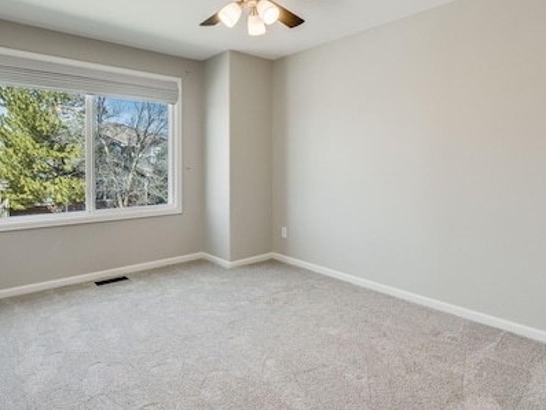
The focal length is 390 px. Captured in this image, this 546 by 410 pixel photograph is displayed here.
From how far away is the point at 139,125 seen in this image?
4328mm

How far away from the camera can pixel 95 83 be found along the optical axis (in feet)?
12.6

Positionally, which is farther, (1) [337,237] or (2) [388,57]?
(1) [337,237]

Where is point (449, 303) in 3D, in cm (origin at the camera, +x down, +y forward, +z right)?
(77, 308, 140)

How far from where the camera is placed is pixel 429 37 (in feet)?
9.86

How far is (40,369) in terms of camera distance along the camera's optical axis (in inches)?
92.6

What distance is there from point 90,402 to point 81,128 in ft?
9.05

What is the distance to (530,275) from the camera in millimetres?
2607

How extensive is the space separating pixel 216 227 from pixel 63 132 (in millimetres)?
1846

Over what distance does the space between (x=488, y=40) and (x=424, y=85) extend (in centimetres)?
56

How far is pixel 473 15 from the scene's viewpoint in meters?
2.72

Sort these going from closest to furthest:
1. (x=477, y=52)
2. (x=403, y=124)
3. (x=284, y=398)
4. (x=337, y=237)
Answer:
1. (x=284, y=398)
2. (x=477, y=52)
3. (x=403, y=124)
4. (x=337, y=237)

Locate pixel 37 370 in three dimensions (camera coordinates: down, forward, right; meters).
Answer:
(0.94, 2.34, -1.34)

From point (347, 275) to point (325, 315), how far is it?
2.95 feet

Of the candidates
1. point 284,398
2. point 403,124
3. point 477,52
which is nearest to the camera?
point 284,398

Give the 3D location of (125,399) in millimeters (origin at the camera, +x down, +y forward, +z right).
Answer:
(972, 2051, -735)

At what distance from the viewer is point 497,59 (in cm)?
263

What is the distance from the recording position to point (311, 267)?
13.9 feet

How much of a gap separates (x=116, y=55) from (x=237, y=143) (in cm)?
154

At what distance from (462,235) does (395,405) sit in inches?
59.5

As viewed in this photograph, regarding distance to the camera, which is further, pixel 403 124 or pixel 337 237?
pixel 337 237

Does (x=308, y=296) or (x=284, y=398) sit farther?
(x=308, y=296)

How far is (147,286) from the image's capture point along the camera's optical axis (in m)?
3.77
